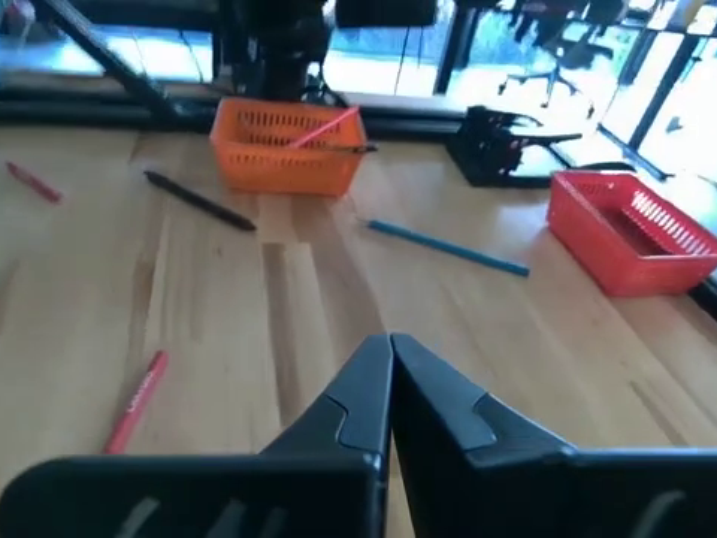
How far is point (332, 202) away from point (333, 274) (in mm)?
113

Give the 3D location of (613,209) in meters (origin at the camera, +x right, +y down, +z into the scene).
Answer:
(0.287, -0.066, 0.551)

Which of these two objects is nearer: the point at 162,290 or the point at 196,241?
the point at 162,290

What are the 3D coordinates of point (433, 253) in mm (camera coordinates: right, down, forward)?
(71, -15, 459)

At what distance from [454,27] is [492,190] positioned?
87.44 inches

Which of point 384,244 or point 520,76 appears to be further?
point 520,76

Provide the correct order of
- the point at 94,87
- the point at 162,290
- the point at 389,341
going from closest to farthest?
the point at 389,341, the point at 162,290, the point at 94,87

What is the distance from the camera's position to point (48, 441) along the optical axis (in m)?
0.263

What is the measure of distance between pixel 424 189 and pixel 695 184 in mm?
2916

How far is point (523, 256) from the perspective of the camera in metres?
0.478

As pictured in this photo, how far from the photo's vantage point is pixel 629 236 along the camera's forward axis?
0.521 metres

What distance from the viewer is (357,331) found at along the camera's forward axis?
1.201 ft

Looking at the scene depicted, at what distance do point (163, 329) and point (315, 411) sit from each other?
0.300m

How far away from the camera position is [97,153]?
0.502 metres

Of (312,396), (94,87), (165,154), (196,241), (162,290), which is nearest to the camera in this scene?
(312,396)

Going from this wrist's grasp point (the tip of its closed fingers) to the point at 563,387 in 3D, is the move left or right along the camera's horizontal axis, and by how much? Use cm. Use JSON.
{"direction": "right", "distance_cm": 14.1}

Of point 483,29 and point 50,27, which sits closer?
point 50,27

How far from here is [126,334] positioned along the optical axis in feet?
1.078

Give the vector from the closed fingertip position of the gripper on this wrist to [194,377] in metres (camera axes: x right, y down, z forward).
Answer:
(-0.114, 0.051, 0.202)

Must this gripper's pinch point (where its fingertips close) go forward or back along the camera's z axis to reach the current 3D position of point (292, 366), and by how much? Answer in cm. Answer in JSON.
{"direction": "forward", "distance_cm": 22.1}

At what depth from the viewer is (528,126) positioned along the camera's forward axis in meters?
0.579

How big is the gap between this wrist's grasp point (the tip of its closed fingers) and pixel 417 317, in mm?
282

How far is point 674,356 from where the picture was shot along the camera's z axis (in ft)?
1.312

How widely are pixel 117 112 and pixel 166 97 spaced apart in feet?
0.193

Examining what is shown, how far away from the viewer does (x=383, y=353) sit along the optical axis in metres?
0.093

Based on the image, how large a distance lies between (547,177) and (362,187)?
235mm

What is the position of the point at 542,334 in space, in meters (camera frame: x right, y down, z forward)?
(0.149, 0.053, 0.396)
